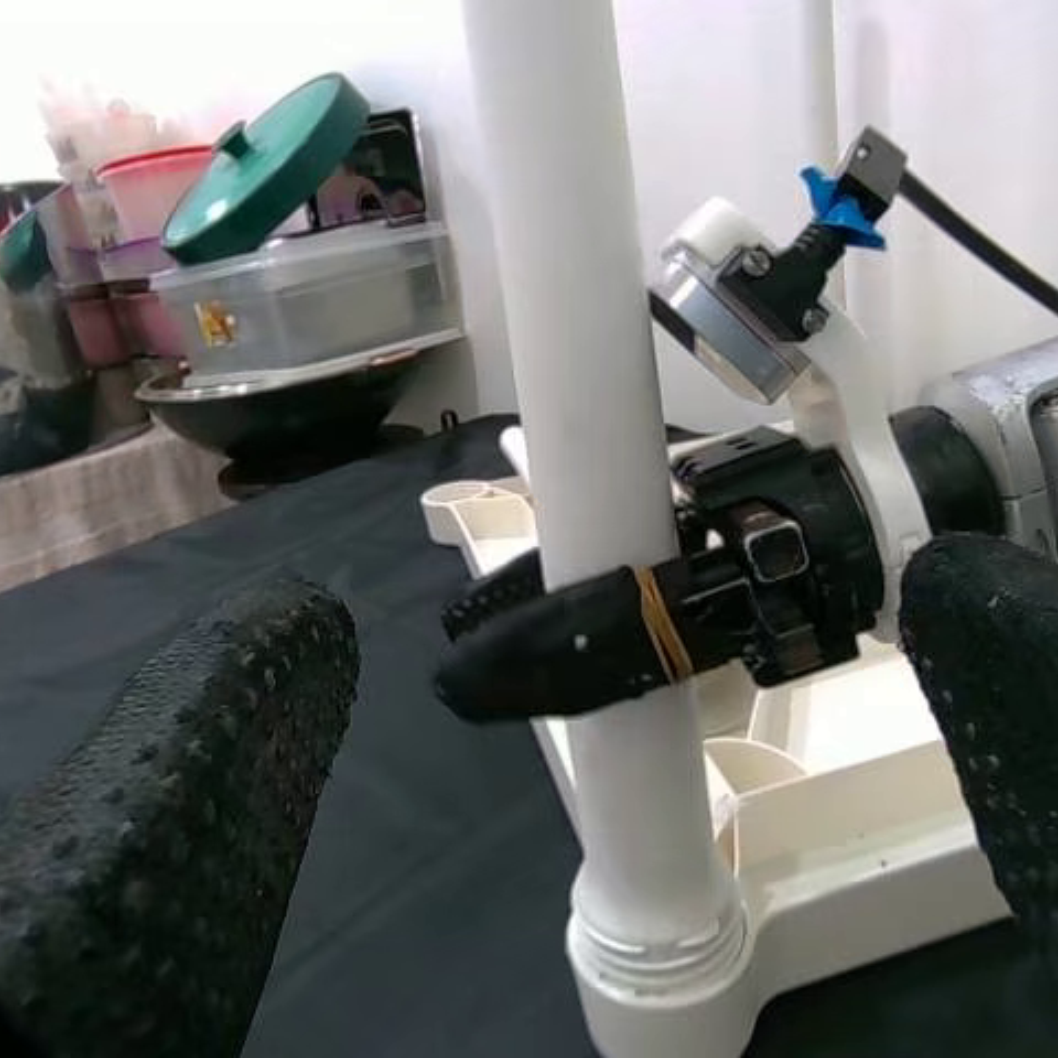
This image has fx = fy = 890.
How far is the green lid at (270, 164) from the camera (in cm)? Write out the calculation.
Actual size ~ 26.8 cm
Edges: (172, 255), (353, 88)
Size in the image = sqrt((353 - 172)**2 + (255 - 88)**2) = 246 px
Distance = focal length * actual size / size in the image = 890 * 26.8 / 246 = 97.0 cm
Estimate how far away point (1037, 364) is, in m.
0.22
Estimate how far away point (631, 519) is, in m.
0.21
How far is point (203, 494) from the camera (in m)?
1.21
